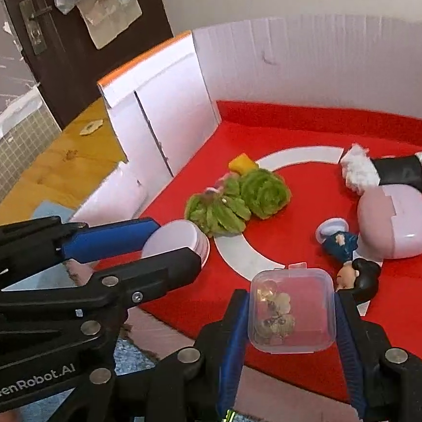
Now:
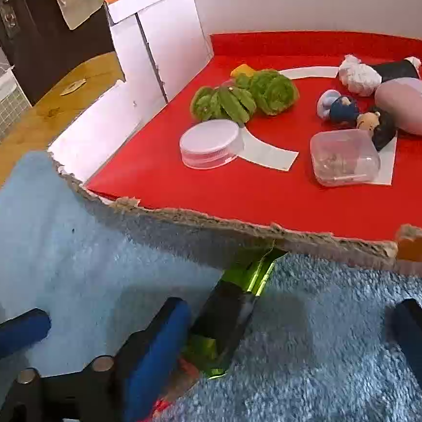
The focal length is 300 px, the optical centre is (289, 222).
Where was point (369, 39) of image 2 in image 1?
[377, 118]
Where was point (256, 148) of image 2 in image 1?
[247, 257]
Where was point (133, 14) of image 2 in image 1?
[132, 92]
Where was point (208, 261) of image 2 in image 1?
hidden
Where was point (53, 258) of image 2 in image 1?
hidden
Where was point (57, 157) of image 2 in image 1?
hidden
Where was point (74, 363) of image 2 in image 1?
out of view
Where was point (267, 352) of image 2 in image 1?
out of view
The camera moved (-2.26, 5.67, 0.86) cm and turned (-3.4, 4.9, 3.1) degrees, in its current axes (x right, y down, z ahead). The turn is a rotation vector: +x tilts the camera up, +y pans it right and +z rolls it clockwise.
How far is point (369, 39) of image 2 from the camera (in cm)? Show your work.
In image 1: (377, 118)
Lens distortion: too large to triangulate
Estimated depth ≈ 21.7 cm
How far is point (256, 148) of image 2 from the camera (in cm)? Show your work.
In image 1: (247, 257)
Lens distortion: small
With the camera's turn undone = (247, 257) rotated by (3.4, -4.9, -3.1) degrees = (222, 242)
Parallax in y = 242 - 148 = 94 px
Pixels from centre = 242 - 222 = 20 px
Depth = (focal length * move down - pixels from centre * move ahead) / parallax = (300 * 5.67 - 20 * 0.86) / 94 = (1701 - 17.2) / 94 = 1683.8 / 94 = 17.9 cm
